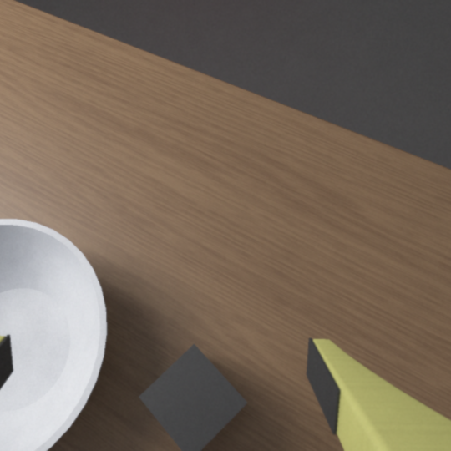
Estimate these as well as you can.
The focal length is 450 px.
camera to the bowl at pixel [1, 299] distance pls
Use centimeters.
About 24.3 centimeters.
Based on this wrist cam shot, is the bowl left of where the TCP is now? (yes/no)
Yes.
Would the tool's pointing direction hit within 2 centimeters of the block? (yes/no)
No.
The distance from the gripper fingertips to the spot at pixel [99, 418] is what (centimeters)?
About 9.7 centimeters.
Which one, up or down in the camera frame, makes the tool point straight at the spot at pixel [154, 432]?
Down.
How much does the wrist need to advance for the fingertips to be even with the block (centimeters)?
About 3.5 centimeters.
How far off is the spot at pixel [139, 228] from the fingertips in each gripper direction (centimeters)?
1.9 centimeters to the left, 1.3 centimeters up, 11.7 centimeters forward.
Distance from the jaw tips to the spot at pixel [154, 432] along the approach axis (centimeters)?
About 5.5 centimeters.
